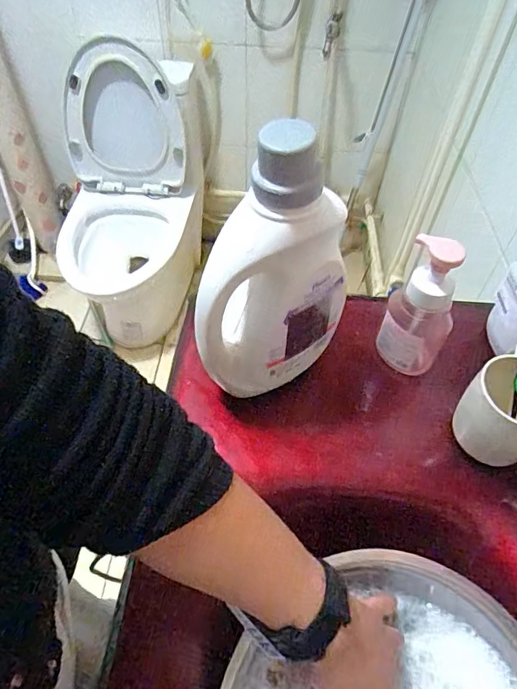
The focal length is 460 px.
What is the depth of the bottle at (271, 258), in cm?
45.6
